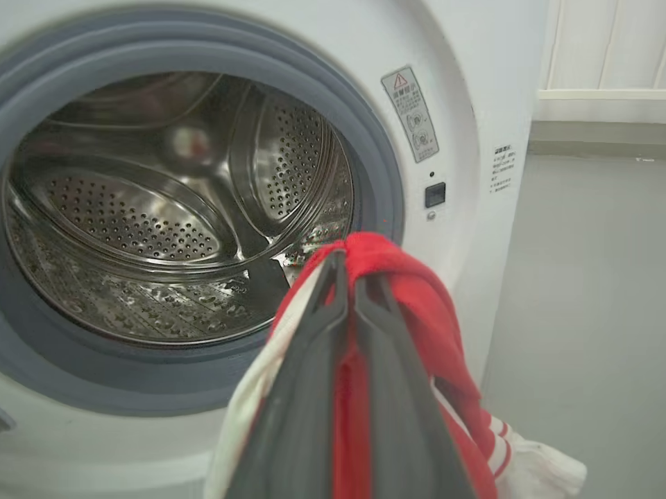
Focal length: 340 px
**Depth check: which is nearer the camera, the spot at (x=544, y=184) or the spot at (x=10, y=20)?**
the spot at (x=10, y=20)

**Does the spot at (x=599, y=454) sit beyond the 10 inches mark from the camera?**
yes

**Tell which is farther away: the spot at (x=662, y=279) or the spot at (x=50, y=482).**
the spot at (x=662, y=279)

**what's the real distance the spot at (x=558, y=307) to the spot at (x=556, y=439)**
13 inches

**Find the depth of the spot at (x=556, y=439).**
22 inches

**Find the depth of the spot at (x=558, y=307).**
30 inches

